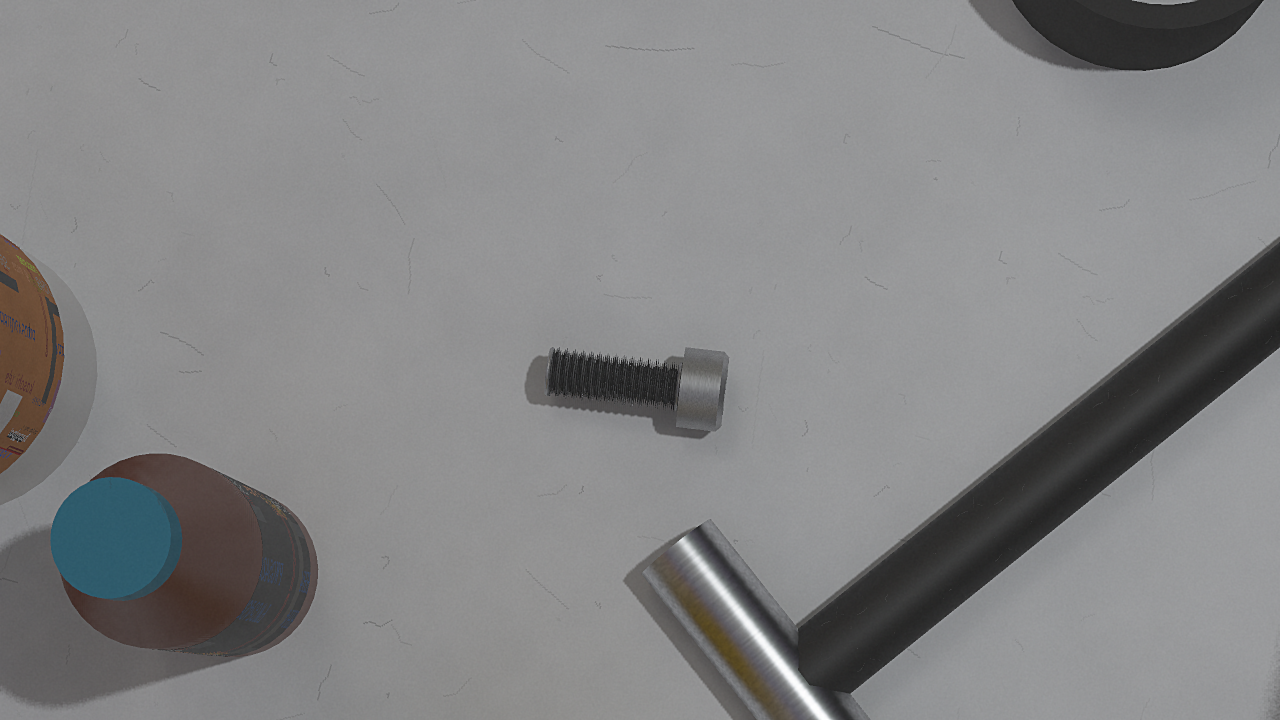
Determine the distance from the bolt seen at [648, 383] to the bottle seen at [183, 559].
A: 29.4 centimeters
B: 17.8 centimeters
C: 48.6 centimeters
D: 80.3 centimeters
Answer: B
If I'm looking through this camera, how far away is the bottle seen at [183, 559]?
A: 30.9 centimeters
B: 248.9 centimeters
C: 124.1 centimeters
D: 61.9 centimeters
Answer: D
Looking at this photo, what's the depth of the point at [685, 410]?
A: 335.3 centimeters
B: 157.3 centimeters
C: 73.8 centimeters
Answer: C
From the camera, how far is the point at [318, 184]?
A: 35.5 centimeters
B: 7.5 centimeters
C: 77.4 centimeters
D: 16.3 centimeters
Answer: C
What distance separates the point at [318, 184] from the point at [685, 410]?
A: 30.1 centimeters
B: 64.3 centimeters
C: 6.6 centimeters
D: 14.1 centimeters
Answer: D
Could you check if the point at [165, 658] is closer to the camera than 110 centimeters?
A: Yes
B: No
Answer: A
